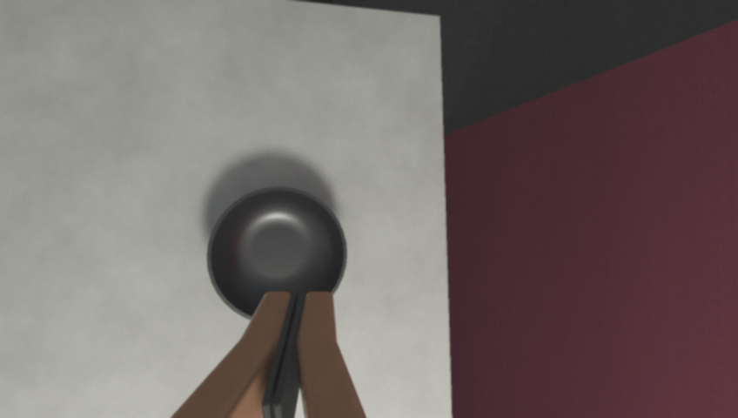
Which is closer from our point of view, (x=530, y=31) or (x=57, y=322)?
(x=57, y=322)

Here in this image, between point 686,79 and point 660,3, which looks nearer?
point 686,79

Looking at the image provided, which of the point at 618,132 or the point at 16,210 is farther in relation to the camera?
the point at 618,132

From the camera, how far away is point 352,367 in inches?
15.15

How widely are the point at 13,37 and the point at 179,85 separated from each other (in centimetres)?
11.9

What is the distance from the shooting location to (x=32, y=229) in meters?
0.317

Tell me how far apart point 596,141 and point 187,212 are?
2.005 feet

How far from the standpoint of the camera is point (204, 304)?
1.147ft

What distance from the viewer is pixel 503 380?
3.047 feet

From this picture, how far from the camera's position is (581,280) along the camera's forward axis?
70.0cm

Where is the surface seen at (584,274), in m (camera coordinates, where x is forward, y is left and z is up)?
(0.694, -0.359, -0.109)

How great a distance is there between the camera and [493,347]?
0.962 m

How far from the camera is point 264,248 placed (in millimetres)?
360

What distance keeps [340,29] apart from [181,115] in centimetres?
16.1

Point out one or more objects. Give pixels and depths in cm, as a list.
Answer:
- bowl (275, 248): 36.2 cm

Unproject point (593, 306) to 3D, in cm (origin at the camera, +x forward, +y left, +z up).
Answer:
(67.6, -36.5, -15.8)

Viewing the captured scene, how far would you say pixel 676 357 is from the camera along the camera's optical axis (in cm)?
54.6

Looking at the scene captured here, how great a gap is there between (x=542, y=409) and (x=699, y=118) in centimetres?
58.3
